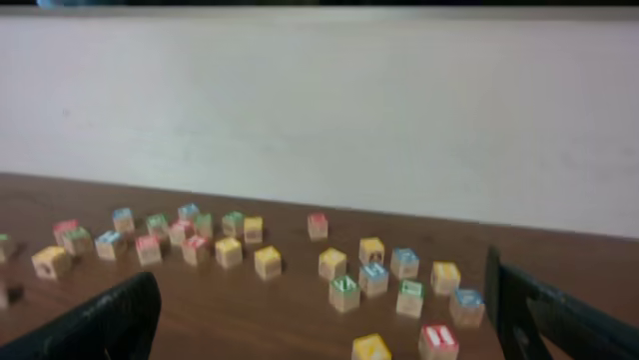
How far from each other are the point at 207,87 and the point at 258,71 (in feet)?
0.37

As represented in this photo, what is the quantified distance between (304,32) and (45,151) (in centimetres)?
68.3

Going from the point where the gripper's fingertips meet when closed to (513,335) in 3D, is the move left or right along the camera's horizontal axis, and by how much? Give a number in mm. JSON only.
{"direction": "right", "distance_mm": 51}

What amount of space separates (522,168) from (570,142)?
0.08 metres

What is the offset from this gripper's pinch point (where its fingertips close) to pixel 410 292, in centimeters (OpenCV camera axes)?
(12.0, 10.9, 31.3)

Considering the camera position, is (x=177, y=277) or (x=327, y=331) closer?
(x=327, y=331)

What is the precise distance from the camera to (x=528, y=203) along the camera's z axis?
607 mm

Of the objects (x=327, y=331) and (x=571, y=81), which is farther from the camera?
(x=571, y=81)

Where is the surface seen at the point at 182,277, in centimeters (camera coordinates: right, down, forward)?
(-19.5, 14.4, 47.0)

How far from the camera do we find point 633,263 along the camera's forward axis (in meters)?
0.53

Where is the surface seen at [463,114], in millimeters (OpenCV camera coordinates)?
(261, -113, 571)

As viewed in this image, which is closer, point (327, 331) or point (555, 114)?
point (327, 331)

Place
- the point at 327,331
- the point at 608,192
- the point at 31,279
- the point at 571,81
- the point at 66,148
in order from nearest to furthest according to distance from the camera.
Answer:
the point at 327,331 → the point at 31,279 → the point at 571,81 → the point at 608,192 → the point at 66,148

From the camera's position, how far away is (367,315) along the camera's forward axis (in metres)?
0.41

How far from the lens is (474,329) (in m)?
0.40

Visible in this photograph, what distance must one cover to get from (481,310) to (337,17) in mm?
492

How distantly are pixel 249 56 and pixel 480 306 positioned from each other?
0.54 metres

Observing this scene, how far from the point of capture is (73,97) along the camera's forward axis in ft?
2.29

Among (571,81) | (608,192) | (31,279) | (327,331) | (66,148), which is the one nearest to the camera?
(327,331)

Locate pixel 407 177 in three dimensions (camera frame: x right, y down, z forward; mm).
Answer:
(178, -2, 632)

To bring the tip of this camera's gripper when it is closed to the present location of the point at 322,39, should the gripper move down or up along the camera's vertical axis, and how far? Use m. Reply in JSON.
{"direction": "up", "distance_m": 0.279}

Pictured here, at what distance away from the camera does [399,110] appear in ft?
1.93

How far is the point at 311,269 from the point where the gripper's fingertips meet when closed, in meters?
0.41

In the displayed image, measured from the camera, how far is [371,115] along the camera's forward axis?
0.60m

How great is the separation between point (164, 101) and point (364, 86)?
0.41m

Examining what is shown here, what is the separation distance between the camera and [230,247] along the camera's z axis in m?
0.49

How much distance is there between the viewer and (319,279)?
475 mm
